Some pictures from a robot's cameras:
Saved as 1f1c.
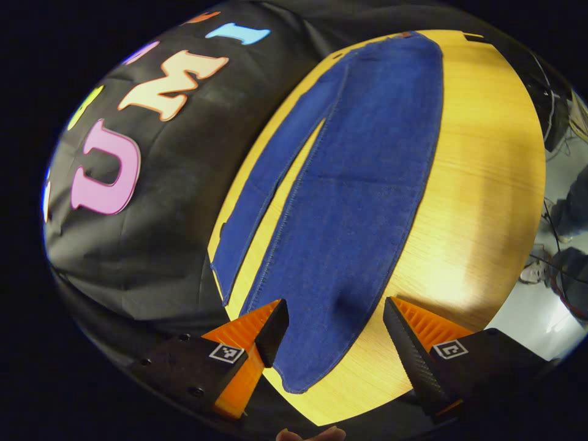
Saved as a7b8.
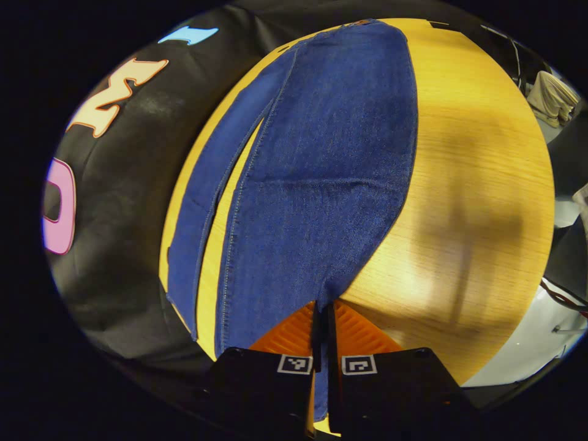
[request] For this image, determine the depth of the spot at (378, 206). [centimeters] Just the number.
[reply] 12.7
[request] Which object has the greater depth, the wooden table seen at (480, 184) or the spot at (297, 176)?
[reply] spot at (297, 176)
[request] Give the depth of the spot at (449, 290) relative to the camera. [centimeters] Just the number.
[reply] 8.5
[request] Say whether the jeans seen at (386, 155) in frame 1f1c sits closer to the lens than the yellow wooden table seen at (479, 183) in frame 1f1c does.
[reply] No
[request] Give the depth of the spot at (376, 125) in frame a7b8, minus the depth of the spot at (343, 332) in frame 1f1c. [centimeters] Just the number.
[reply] -2.5
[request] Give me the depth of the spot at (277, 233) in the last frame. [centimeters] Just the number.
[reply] 18.4
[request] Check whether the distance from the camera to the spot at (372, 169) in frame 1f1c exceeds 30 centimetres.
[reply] No
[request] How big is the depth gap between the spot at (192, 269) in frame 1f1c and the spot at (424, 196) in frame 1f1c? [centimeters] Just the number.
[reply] 56.7
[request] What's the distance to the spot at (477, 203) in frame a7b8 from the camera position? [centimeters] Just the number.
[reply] 8.2
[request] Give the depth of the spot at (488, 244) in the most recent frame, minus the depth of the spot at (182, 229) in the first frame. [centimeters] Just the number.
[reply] -57.4
